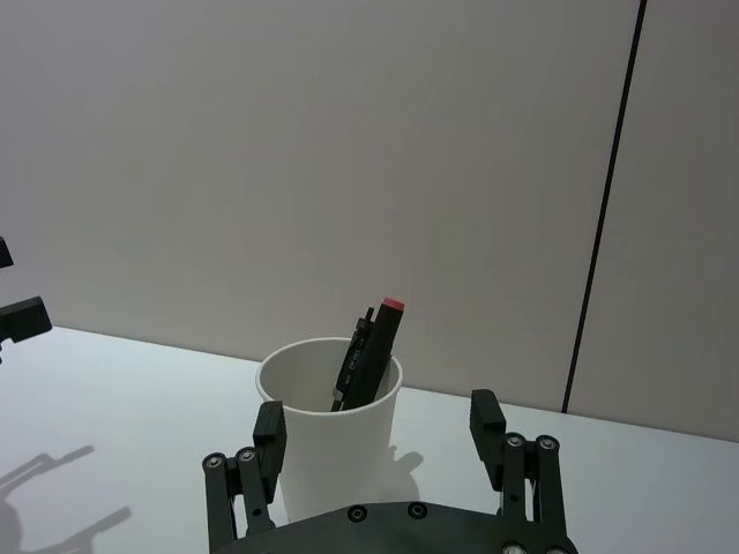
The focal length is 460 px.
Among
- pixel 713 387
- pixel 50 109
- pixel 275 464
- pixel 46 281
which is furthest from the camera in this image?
pixel 46 281

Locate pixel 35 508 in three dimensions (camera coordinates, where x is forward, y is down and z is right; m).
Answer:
(0.315, 0.161, -0.230)

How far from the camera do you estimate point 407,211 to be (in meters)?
0.388

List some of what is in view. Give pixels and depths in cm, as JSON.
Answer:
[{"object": "cup", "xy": [330, 426], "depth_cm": 23.4}]

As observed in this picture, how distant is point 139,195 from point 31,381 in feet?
0.700

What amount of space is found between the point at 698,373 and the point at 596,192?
17.4 cm

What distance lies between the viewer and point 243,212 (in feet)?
1.425

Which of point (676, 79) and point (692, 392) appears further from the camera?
point (692, 392)

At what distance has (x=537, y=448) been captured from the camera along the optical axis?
13.5cm

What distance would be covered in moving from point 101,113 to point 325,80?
0.770 feet

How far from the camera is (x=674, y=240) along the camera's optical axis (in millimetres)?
336

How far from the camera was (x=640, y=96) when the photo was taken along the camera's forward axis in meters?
0.310

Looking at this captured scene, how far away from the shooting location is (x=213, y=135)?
0.415 metres

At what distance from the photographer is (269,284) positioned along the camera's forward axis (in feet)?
1.492

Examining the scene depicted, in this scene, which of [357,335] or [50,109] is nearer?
[357,335]

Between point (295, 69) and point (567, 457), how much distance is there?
0.384 metres

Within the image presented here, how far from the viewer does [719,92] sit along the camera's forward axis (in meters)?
0.296

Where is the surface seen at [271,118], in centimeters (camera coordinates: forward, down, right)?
(39.3, -13.8, -8.1)
